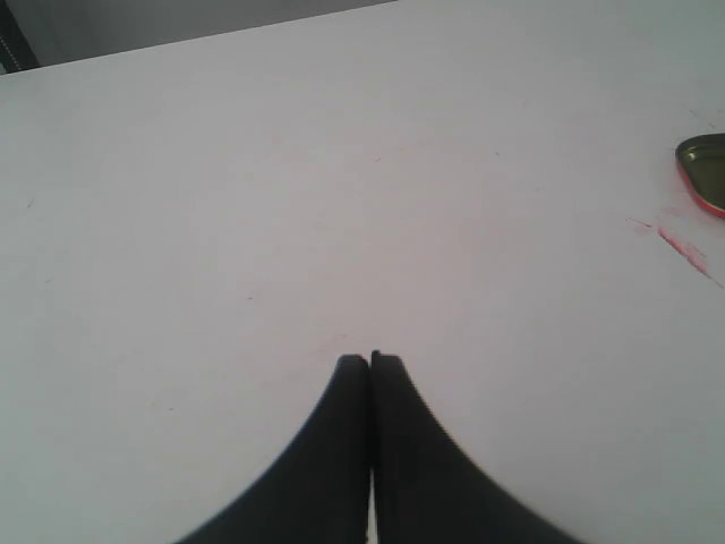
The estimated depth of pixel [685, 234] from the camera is 13.8 inches.
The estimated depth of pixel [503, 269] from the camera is 13.7 inches.
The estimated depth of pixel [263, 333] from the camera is 13.0 inches.
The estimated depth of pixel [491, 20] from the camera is 25.0 inches.
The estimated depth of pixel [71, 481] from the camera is 10.8 inches.
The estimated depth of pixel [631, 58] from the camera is 21.0 inches.
